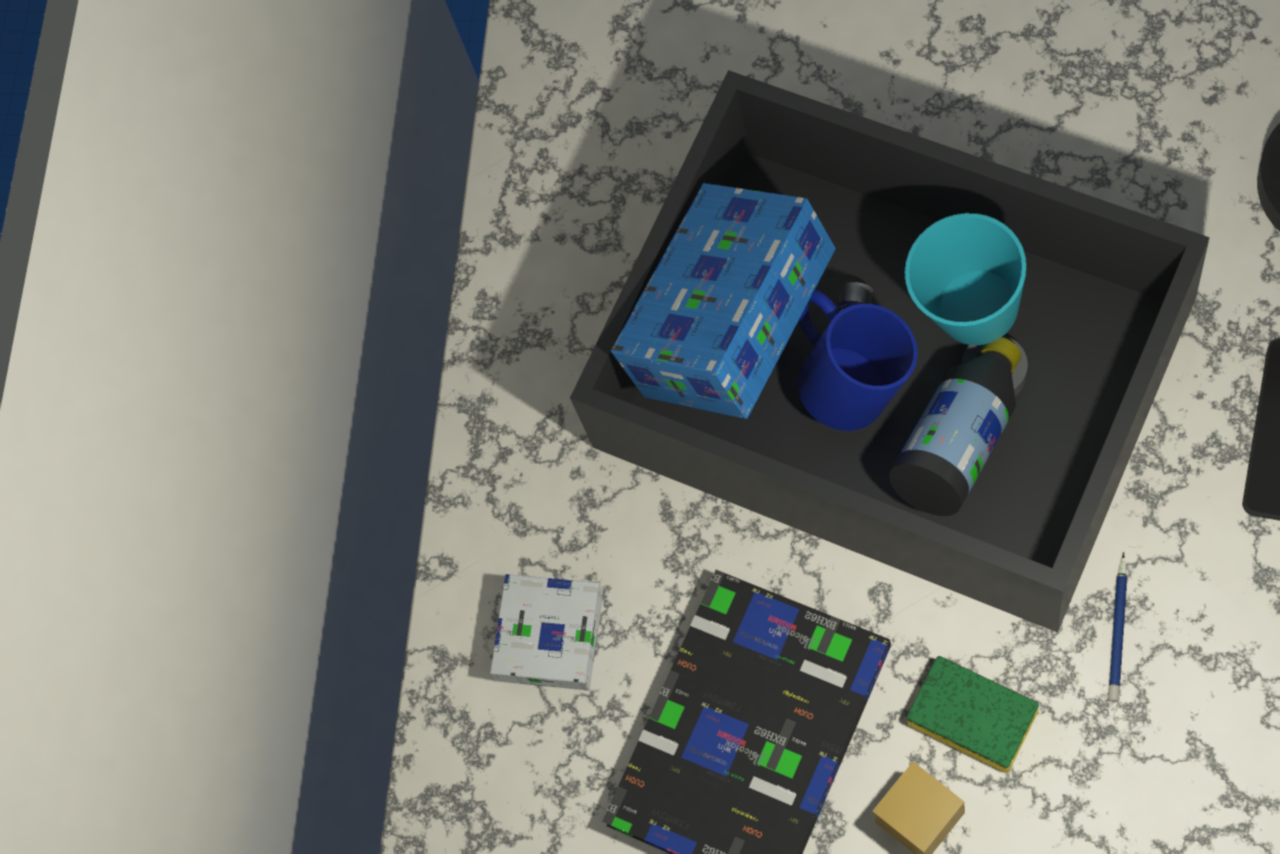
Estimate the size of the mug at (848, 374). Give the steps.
Actual span ≈ 10.1 cm
Edges: (835, 428), (866, 304)
Span in the image = √((866 - 835)² + (428 - 304)²) = 128 px
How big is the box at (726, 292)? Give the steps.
Actual span ≈ 18.1 cm
Edges: (669, 402), (778, 194)
Span in the image = √((778 - 669)² + (402 - 194)²) = 235 px
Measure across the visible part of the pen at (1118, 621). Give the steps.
Actual span ≈ 11.7 cm
Edges: (1113, 701), (1123, 552)
Span in the image = √((1123 - 1113)² + (701 - 552)²) = 149 px
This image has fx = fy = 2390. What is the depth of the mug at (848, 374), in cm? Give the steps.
Depth = focal length · actual span / span in the image = 2390 · 10.1 / 128 = 188.6 cm
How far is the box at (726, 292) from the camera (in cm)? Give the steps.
Depth = focal length · actual span / span in the image = 2390 · 18.1 / 235 = 184.1 cm
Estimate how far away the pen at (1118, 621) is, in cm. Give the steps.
Depth = focal length · actual span / span in the image = 2390 · 11.7 / 149 = 187.7 cm
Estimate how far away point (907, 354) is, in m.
1.847
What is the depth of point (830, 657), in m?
1.835
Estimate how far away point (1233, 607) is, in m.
1.828
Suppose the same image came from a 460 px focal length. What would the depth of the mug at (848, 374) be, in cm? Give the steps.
Depth = focal length · actual span / span in the image = 460 · 10.1 / 128 = 36.3 cm
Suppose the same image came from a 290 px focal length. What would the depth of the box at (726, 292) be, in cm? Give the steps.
Depth = focal length · actual span / span in the image = 290 · 18.1 / 235 = 22.3 cm
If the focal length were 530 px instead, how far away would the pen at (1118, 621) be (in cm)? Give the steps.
Depth = focal length · actual span / span in the image = 530 · 11.7 / 149 = 41.6 cm
